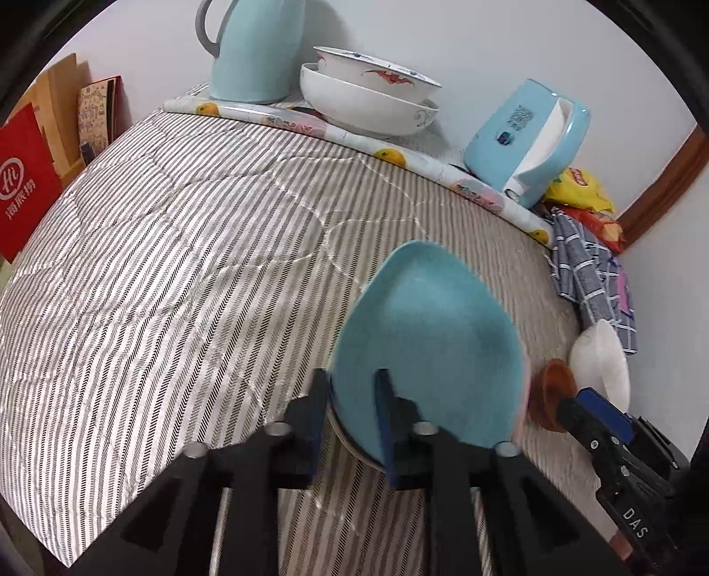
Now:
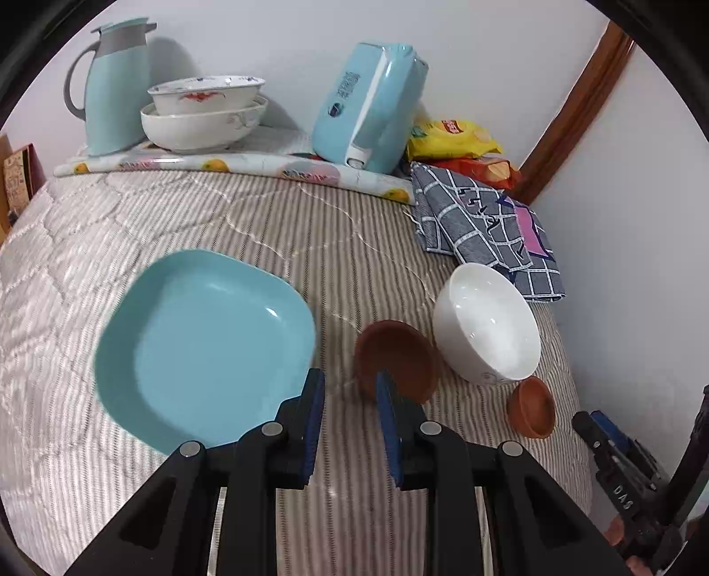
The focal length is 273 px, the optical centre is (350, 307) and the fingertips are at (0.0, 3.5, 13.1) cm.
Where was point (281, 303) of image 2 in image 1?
[502, 329]
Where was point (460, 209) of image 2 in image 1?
[593, 266]
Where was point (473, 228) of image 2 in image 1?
[600, 286]
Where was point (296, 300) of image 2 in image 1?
[511, 327]
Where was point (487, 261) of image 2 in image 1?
[607, 317]
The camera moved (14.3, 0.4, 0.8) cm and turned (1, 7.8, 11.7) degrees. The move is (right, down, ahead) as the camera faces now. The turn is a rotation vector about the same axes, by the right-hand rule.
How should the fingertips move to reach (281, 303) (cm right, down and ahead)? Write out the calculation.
Same point in image 1: (502, 329)
Lens distortion: too large to triangulate
Depth by eye ~ 19.5 cm
Right of the camera = (x - centre x) * depth / focal length = (281 - 350) * 19.5 / 273 = -4.9 cm
Down from the camera = (y - centre y) * depth / focal length = (303 - 307) * 19.5 / 273 = -0.3 cm
Offset = (right, down, depth) - fingertips = (-4.9, -0.3, 19.5) - (0.0, 3.5, 13.1) = (-4.9, -3.8, 6.4) cm
Between the fingers? no
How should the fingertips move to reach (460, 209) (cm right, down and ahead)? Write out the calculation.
Same point in image 1: (593, 266)
Lens distortion: too large to triangulate
Depth by eye ~ 29.0 cm
Right of the camera ~ 13.0 cm
Down from the camera ~ -11.7 cm
Offset = (right, down, depth) - fingertips = (13.0, -11.7, 29.0) - (0.0, 3.5, 13.1) = (13.0, -15.2, 15.9) cm
Between the fingers? no
